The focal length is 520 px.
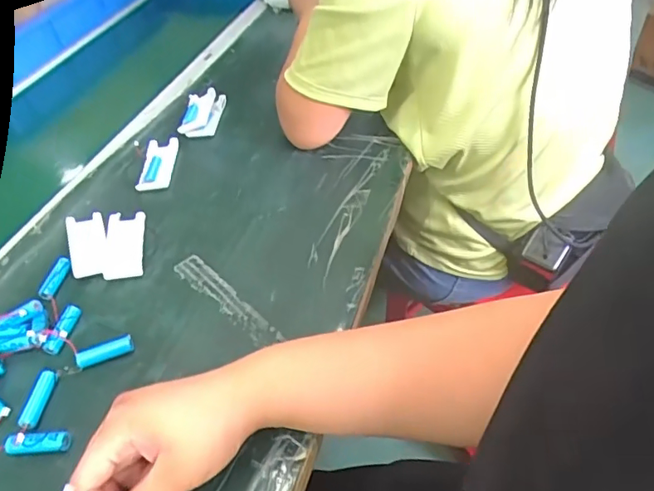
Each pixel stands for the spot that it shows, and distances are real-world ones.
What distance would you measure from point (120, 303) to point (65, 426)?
0.13 meters

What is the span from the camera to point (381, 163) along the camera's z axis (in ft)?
2.16

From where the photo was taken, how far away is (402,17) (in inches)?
20.37

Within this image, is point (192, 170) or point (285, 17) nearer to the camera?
point (192, 170)

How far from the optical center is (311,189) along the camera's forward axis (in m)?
0.64

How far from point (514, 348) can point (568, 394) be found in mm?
100

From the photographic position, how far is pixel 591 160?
29.68 inches

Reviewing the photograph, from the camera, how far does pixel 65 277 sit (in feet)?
1.84

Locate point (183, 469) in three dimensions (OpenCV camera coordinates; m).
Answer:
(-0.096, 0.150, 0.350)

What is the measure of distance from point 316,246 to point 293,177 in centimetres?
12.8

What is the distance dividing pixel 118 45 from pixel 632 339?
1430 millimetres

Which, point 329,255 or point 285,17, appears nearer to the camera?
point 329,255

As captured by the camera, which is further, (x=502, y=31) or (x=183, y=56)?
(x=183, y=56)

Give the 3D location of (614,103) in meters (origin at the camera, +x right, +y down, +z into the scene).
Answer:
(0.380, -0.188, 0.692)

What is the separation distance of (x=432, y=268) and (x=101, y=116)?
3.882 ft

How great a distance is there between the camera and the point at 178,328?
0.51m

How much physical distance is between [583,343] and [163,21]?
4.316 ft

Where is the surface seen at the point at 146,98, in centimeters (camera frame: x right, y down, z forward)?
(-53.0, -43.3, 154.1)

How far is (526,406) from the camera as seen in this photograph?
0.911ft

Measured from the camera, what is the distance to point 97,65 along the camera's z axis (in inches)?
55.17

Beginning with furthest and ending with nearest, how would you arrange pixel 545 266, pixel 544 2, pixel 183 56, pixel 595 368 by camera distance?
pixel 183 56
pixel 545 266
pixel 544 2
pixel 595 368

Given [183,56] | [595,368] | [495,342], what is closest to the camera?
[595,368]

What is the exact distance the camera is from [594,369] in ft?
0.84
